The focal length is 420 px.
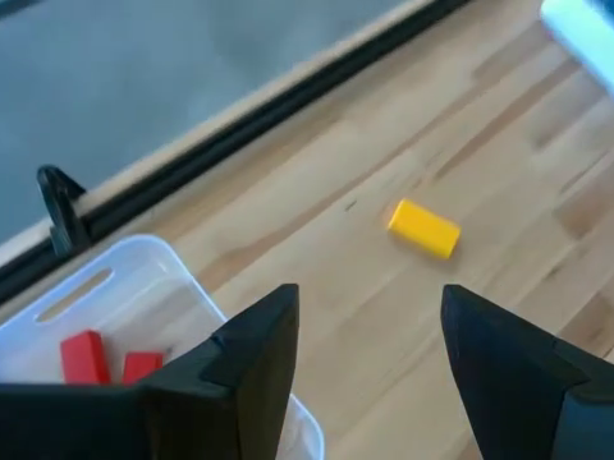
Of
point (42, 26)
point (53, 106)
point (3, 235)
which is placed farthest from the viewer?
point (42, 26)

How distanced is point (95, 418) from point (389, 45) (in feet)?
1.548

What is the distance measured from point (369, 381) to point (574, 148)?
32.7cm

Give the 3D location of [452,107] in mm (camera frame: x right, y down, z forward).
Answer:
(155, -130, 430)

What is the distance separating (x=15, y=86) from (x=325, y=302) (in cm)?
152.3

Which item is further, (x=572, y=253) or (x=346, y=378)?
(x=572, y=253)

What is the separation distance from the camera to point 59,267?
14.20 inches

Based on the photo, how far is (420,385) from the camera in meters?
0.342

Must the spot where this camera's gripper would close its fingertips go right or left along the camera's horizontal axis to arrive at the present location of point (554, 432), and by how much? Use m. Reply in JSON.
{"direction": "right", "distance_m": 0.019}

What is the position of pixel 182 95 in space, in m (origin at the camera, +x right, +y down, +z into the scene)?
(-0.419, -0.457, 1.439)

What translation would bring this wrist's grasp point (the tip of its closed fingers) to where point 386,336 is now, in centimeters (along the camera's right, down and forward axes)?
(5.1, 7.3, 24.6)

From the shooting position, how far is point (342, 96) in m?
0.428

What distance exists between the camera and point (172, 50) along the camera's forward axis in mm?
1492

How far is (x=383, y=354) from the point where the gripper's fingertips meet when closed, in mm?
261

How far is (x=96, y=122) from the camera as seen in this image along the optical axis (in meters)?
1.392

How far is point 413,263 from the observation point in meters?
0.375

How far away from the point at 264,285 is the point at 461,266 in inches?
7.15

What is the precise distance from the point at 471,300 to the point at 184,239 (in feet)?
1.045

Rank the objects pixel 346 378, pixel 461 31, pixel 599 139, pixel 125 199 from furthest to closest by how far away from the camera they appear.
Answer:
pixel 461 31 > pixel 599 139 > pixel 125 199 > pixel 346 378

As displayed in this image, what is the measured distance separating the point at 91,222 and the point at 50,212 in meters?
0.031

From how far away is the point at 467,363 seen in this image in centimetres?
8.8

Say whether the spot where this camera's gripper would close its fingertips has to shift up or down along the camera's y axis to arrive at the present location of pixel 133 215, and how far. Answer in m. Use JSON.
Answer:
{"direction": "up", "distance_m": 0.033}

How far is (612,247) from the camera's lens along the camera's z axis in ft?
1.271

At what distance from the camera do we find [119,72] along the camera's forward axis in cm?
145.3

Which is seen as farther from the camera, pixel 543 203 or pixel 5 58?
pixel 5 58

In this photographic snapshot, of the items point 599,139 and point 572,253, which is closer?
point 572,253

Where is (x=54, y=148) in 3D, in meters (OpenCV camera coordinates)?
(-0.790, -0.255, 1.357)
